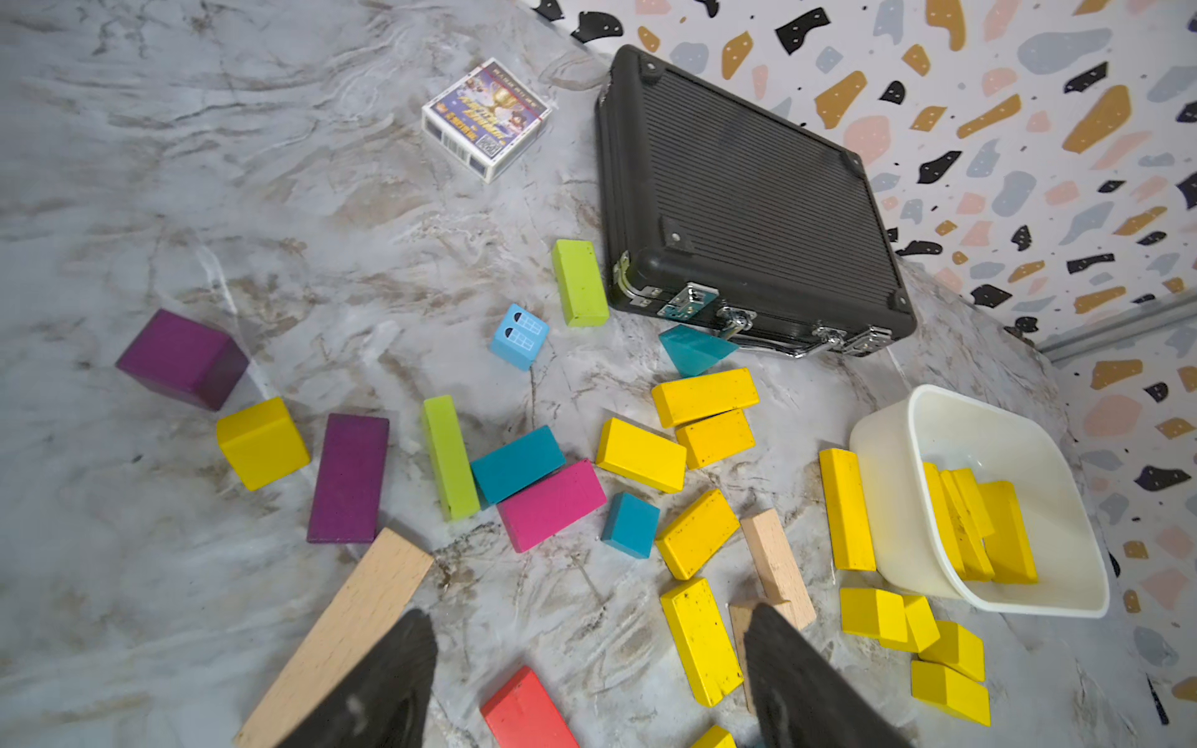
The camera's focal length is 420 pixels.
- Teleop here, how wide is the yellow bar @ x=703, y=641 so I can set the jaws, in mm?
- 33 mm.
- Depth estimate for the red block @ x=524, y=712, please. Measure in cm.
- 20.5 cm.
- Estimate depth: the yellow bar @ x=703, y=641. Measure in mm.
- 254 mm.
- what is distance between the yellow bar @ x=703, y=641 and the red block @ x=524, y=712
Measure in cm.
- 11.2 cm.
